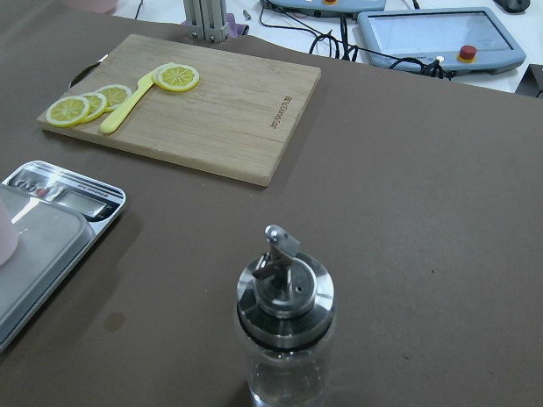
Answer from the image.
### Range to the sauce at pixel x=283, y=385? (Unit: inches)
Roughly 9.4 inches

### How far apart are the sauce at pixel x=283, y=385 and the surface at x=422, y=377 in real space, point to point? (Unit: inches)
Roughly 6.3 inches

### is the surface at x=275, y=239 nearer to camera compared to the surface at x=526, y=105
Return a boolean.
True

### Along the viewing direction, how far away is the surface at x=451, y=189? (Unit: inches)
Roughly 18.6 inches

### The surface at x=308, y=163 and the surface at x=367, y=316: which of them is farther from the lens?
The surface at x=308, y=163

